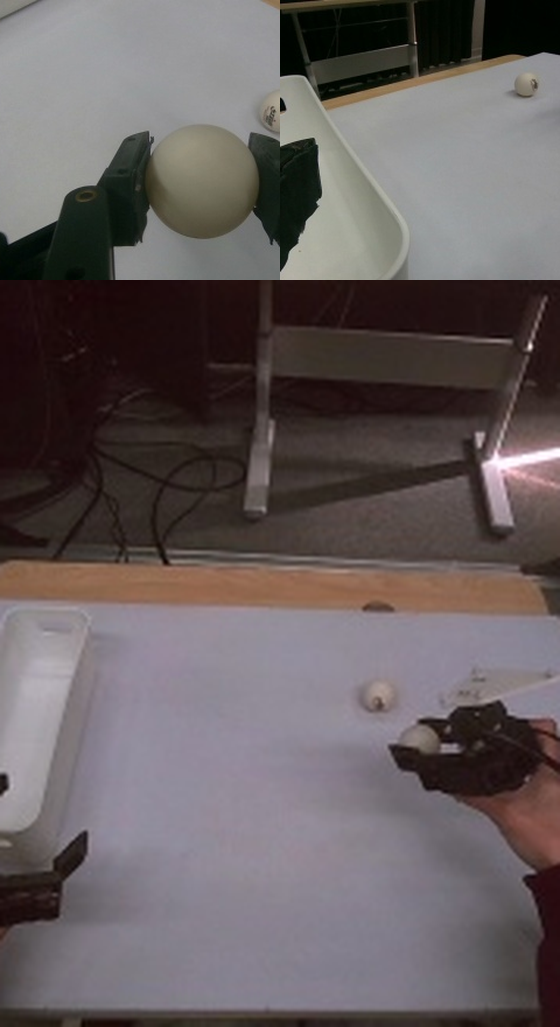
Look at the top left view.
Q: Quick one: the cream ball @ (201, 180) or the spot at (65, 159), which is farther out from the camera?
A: The spot at (65, 159).
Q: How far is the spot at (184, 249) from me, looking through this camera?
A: 7.8 in.
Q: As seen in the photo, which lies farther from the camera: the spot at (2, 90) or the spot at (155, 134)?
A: The spot at (2, 90).
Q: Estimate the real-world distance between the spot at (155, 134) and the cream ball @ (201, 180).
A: 7.3 in.
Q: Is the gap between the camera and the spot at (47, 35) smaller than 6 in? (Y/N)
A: N.
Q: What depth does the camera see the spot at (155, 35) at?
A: 12.6 in.
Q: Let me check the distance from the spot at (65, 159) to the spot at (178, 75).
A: 5.9 in.
